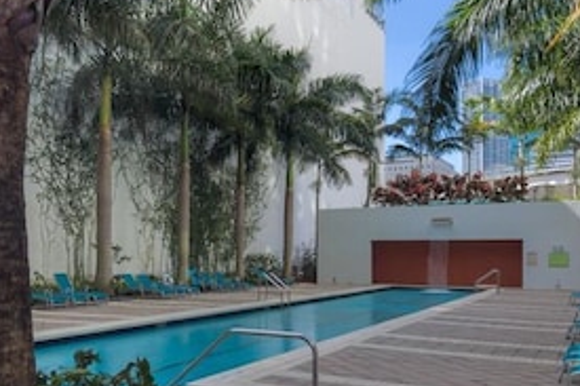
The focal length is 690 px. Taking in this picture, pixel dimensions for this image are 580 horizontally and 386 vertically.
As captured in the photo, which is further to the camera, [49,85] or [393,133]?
[393,133]

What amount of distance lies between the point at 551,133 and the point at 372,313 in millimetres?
6847

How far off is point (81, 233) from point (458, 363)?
13362 millimetres

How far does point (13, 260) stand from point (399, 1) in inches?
333

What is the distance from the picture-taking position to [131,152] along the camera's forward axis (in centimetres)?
2163

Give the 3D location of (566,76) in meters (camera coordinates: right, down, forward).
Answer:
(4.99, -2.13, 13.18)

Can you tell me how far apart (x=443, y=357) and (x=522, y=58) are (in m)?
6.75

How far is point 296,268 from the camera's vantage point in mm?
30083

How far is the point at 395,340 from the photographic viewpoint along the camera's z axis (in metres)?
11.1

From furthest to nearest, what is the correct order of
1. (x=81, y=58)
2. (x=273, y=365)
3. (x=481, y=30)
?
(x=81, y=58), (x=481, y=30), (x=273, y=365)

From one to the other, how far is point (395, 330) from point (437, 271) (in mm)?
16643

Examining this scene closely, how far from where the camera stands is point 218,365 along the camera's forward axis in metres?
10.1

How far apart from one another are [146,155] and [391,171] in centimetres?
2713

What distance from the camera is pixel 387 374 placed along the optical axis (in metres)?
8.26

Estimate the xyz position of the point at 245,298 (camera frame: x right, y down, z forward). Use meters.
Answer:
(-1.31, 2.99, 19.56)

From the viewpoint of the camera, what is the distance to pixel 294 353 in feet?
32.1

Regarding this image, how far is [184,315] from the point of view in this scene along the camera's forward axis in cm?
1463

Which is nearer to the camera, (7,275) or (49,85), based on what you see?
(7,275)

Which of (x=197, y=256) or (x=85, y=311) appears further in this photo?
(x=197, y=256)

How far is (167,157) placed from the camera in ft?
73.6

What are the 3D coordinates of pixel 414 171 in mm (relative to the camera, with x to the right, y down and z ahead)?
(5450, -955, 31621)

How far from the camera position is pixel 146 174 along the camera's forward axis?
72.9ft

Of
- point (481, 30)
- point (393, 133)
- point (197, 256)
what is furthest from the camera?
point (393, 133)
